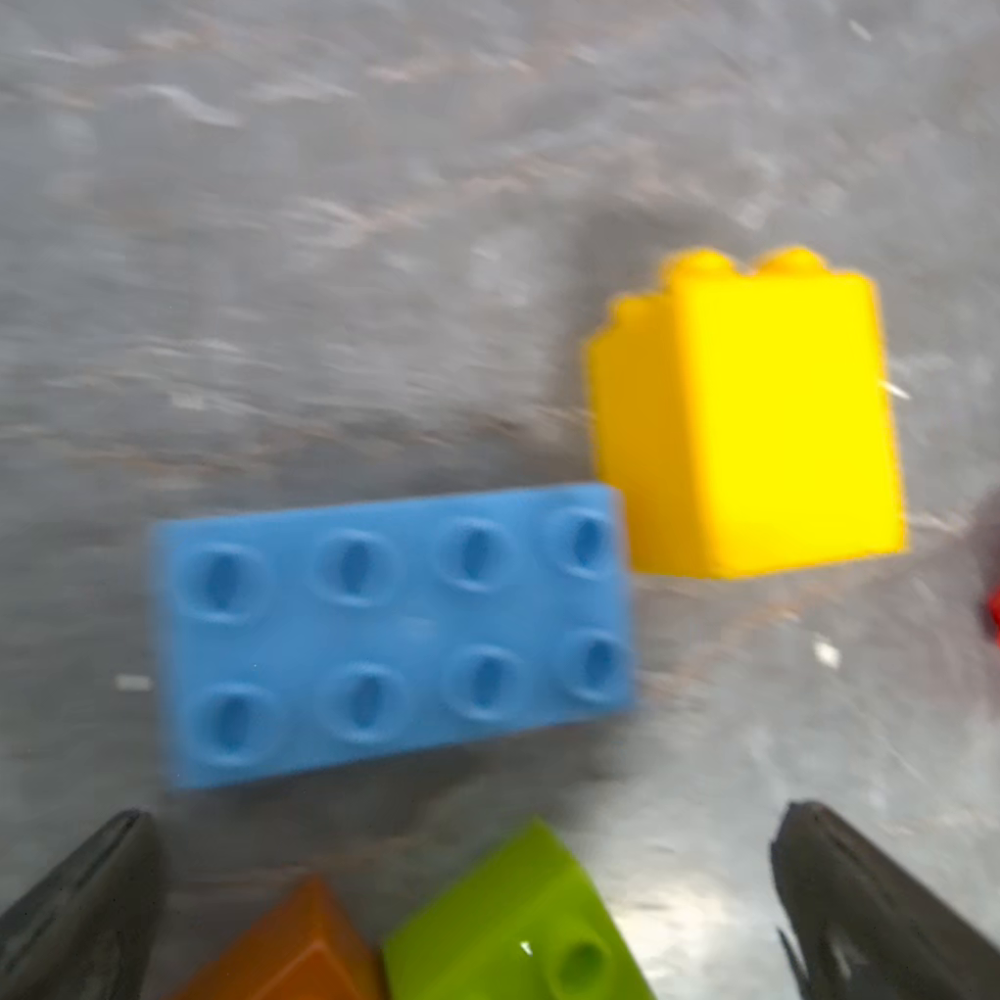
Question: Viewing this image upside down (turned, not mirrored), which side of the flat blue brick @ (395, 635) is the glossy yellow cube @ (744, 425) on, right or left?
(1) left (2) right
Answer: 1

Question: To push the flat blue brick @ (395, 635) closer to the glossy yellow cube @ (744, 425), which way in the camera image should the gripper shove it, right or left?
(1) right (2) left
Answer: 1

